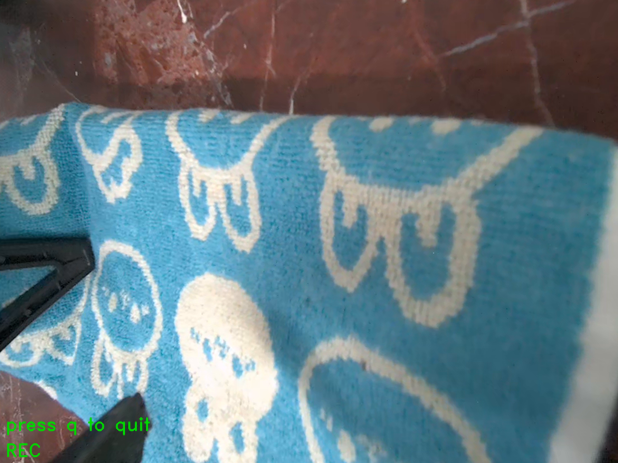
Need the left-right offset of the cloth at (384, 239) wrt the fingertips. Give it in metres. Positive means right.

0.014

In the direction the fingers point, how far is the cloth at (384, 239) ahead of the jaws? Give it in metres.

0.011

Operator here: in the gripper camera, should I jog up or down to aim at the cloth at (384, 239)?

up

